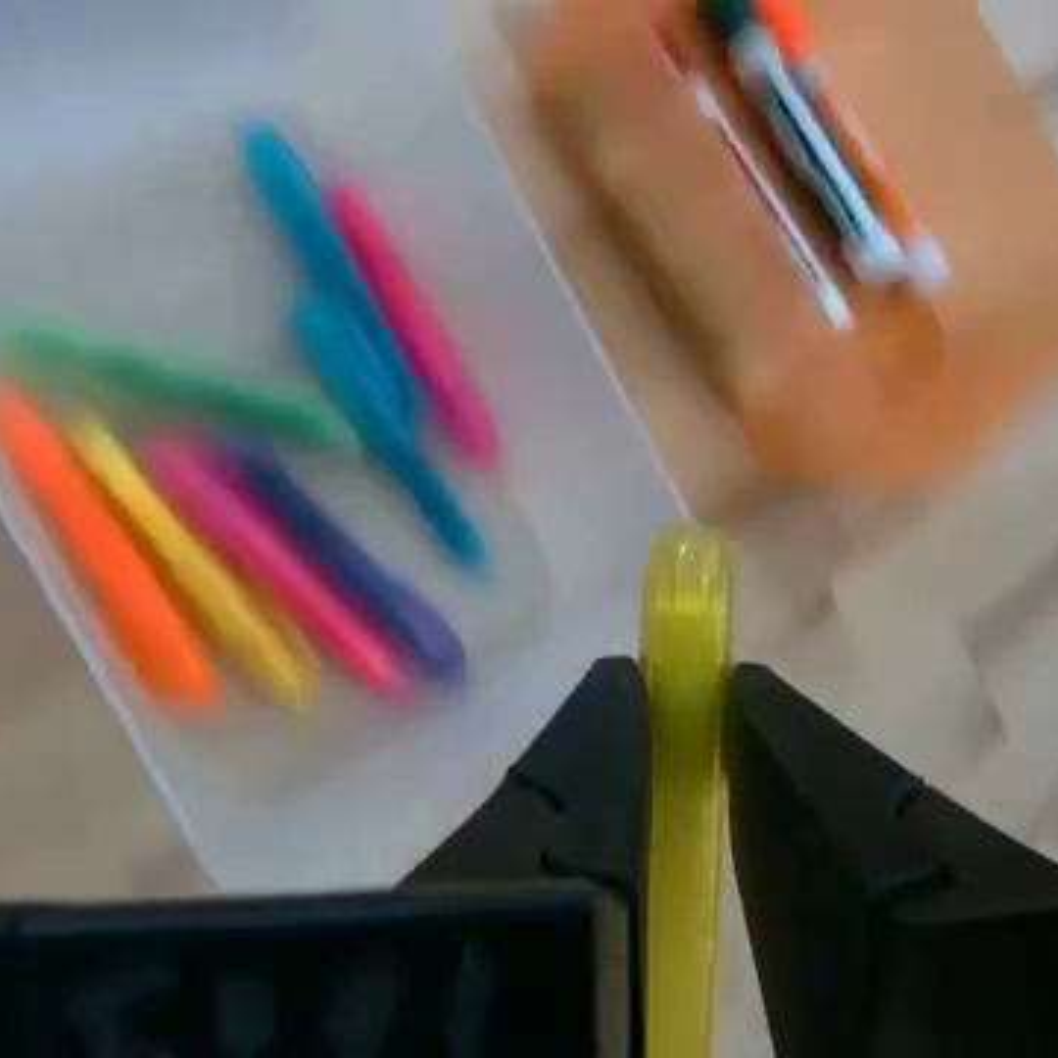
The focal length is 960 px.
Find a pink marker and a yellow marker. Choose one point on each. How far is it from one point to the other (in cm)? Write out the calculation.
Pink marker: pixel (456, 401), depth ~ 26.8 cm
Yellow marker: pixel (260, 633), depth ~ 23.5 cm
Difference across the image ~ 7.6 cm
Depth difference = 26.8 - 23.5 = 3.3 cm
Total distance = sqrt(difference across the image**2 + depth difference**2) = sqrt(7.6**2 + 3.3**2) = 8.3 cm
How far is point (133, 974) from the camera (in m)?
0.036
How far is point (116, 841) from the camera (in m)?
0.222
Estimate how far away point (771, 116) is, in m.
0.329
